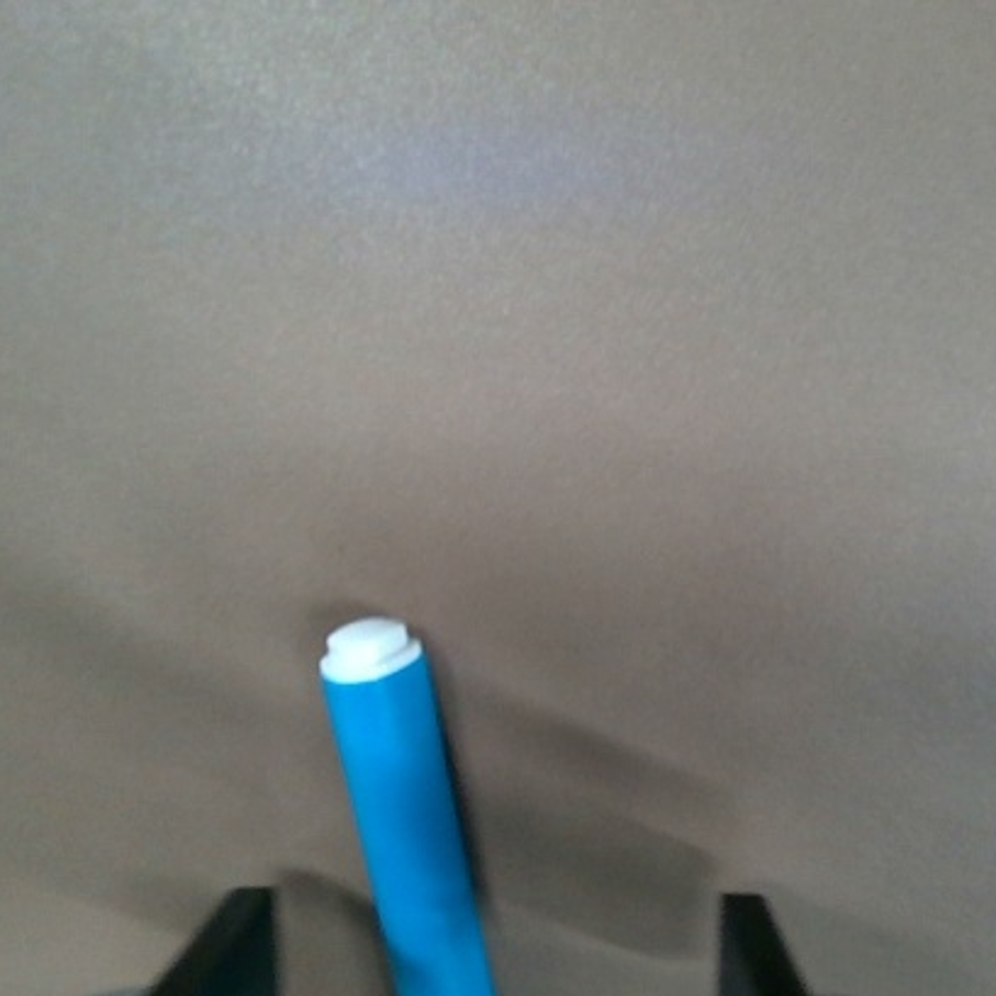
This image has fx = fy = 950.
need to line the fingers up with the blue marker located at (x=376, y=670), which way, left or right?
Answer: left
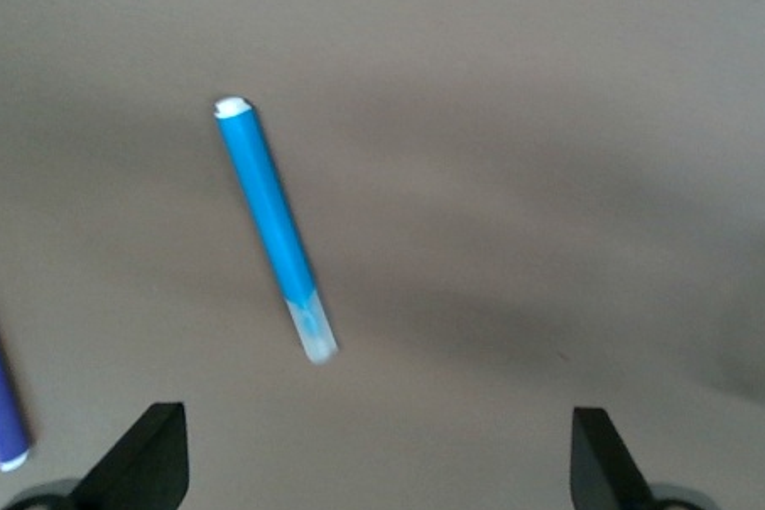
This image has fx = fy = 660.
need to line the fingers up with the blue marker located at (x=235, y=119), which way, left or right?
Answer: left
